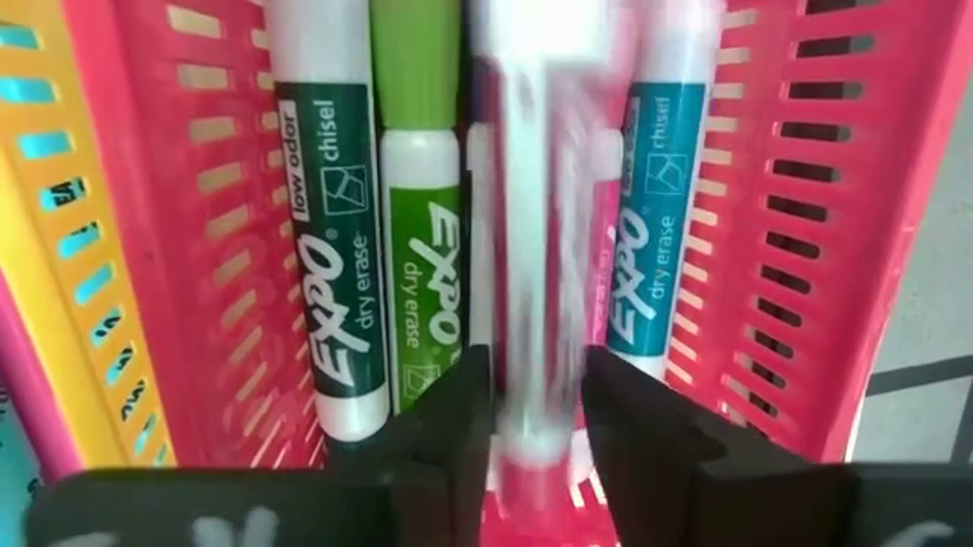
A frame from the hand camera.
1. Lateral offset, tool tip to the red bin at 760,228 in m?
right: 0.047 m
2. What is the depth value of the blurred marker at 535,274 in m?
about 0.096 m
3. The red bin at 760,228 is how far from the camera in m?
about 0.103 m
